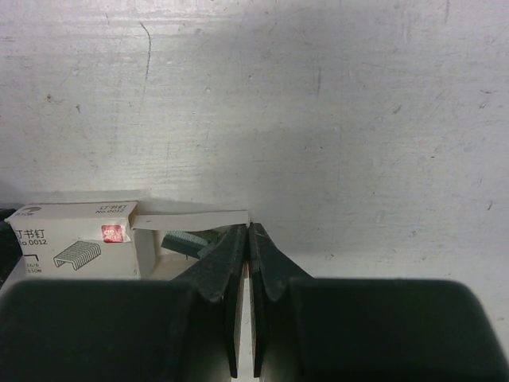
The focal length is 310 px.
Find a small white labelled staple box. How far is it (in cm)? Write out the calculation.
Position in the image: (85, 240)
Opposite edges: (19, 243), (152, 239)
Size in the image = sqrt((152 - 19)^2 + (243 - 239)^2) = 133 px
Physical size: about 5.6 cm
Depth = focal length * physical size / size in the image = 310 * 5.6 / 133 = 13.1 cm
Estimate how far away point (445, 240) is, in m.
0.159
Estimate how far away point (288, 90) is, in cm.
12.7
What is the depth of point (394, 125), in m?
0.134
